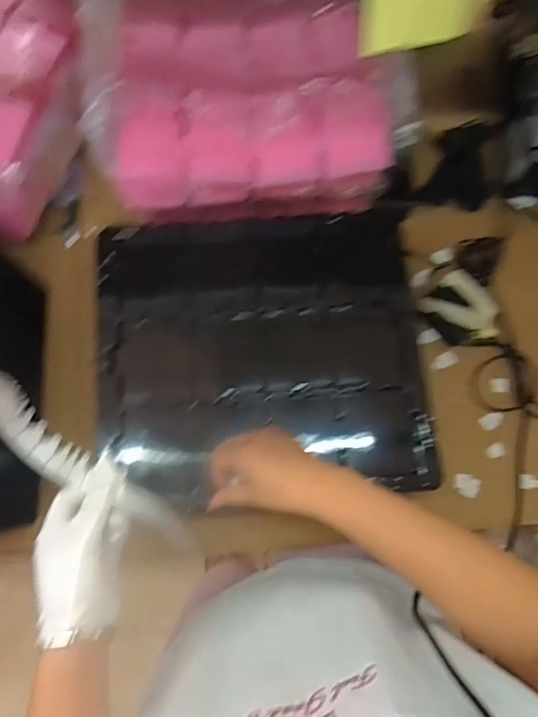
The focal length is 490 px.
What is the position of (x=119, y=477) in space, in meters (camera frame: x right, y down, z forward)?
(-0.134, 0.107, 0.436)

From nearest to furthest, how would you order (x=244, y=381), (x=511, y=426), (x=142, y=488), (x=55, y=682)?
(x=55, y=682) < (x=142, y=488) < (x=244, y=381) < (x=511, y=426)

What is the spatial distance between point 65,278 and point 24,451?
313mm

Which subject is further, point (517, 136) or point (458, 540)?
point (517, 136)

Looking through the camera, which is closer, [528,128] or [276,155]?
[276,155]

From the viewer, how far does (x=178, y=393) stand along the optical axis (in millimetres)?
572

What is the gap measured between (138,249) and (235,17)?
33.3 centimetres

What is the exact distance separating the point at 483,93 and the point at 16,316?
81.4 centimetres

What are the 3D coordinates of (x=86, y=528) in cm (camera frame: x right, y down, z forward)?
(-15.5, 14.4, 41.1)

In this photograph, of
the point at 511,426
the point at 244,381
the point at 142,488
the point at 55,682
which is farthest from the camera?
the point at 511,426

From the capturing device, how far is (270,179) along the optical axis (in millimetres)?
603

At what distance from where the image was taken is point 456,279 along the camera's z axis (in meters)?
0.651

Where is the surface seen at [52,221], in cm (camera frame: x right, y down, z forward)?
(-32.1, -20.3, 72.0)

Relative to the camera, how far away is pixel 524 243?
0.804 meters

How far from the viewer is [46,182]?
626 millimetres

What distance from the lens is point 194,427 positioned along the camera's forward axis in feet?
1.840

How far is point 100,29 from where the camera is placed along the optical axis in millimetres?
523

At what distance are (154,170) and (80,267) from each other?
198 mm

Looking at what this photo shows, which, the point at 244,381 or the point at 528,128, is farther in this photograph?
the point at 528,128

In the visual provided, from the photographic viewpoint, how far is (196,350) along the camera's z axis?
59.2 centimetres

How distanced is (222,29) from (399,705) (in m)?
0.719

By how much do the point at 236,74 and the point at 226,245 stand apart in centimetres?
21.2

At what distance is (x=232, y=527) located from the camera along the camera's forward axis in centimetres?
80.6
